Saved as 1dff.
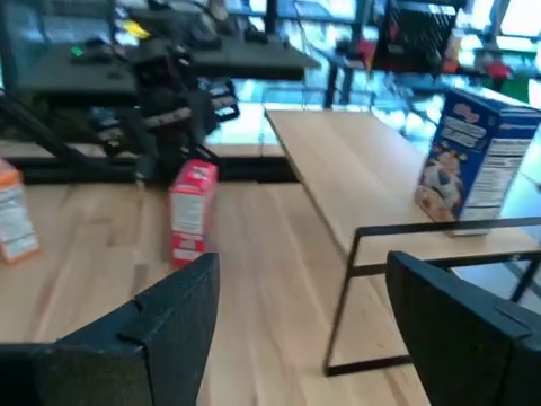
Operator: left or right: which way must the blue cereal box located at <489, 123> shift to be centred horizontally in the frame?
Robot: Left.
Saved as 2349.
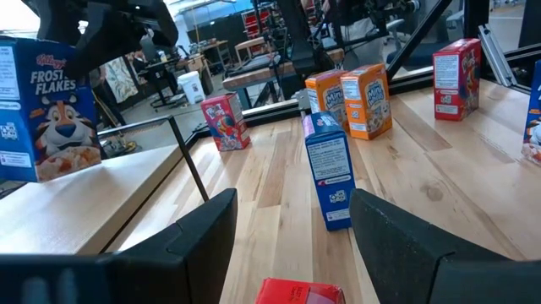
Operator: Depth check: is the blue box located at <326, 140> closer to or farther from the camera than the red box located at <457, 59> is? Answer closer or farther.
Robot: Closer.
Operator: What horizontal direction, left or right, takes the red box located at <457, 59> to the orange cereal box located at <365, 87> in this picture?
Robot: Left.
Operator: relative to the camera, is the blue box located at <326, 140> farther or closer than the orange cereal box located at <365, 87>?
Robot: Closer.
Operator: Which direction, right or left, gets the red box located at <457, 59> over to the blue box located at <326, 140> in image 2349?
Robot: Left.
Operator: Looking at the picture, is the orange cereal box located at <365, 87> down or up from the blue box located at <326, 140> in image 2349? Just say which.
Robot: Up.
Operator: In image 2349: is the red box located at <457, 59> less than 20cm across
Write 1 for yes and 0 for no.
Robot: 1
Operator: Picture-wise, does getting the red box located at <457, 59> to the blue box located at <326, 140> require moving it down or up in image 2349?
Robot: Down.
